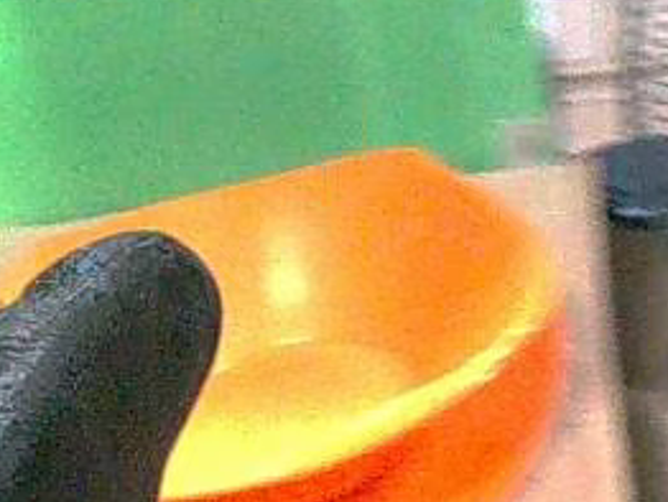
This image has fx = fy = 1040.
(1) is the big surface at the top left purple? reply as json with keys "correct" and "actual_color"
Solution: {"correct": false, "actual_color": "green"}
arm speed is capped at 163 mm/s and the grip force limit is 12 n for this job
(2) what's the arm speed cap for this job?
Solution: the arm speed is capped at 163 mm/s.
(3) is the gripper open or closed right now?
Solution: can't tell, only one finger shows
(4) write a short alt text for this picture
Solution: a dark rounded gripper finger next to an orange bowl, with a green surface behind it.
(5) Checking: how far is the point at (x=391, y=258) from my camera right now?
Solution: Estimated at 378 millimeters.
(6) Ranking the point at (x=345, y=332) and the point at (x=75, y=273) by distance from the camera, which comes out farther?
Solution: It would be the point at (x=345, y=332).
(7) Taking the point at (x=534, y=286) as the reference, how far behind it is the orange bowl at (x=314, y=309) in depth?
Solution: 79 millimeters more distance.
